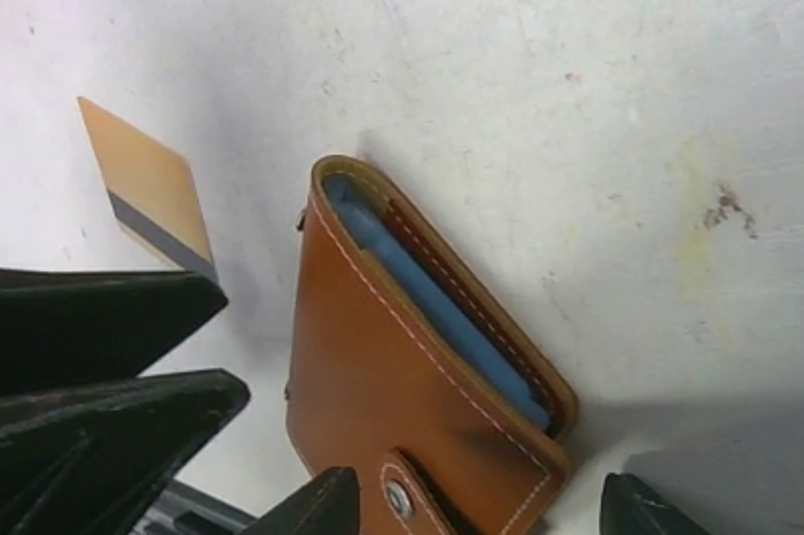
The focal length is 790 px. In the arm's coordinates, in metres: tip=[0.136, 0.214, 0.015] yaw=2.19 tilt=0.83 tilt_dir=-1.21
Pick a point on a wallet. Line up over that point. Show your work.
Wallet: pixel (417, 387)
Spot straight below the gripper: (495, 473)
Error right in the image ≈ -0.020 m
Error up in the image ≈ 0.010 m
Image right, in the arm's axes = (cos(yaw), sin(yaw)) = (cos(2.19), sin(2.19)) = (-0.580, 0.814)
Image up, in the arm's axes = (-sin(yaw), cos(yaw)) = (-0.814, -0.580)
Move = error right × image right + error up × image up = -0.020 × (-0.580, 0.814) + 0.010 × (-0.814, -0.580) = (0.003, -0.022) m
New position = tip + move = (0.136, 0.214) + (0.003, -0.022) = (0.139, 0.192) m
Distance to move = √(0.003² + (-0.022)²) = 0.022 m
Lined up already (within 0.02 m)? 0.022 ≥ 0.02, so no
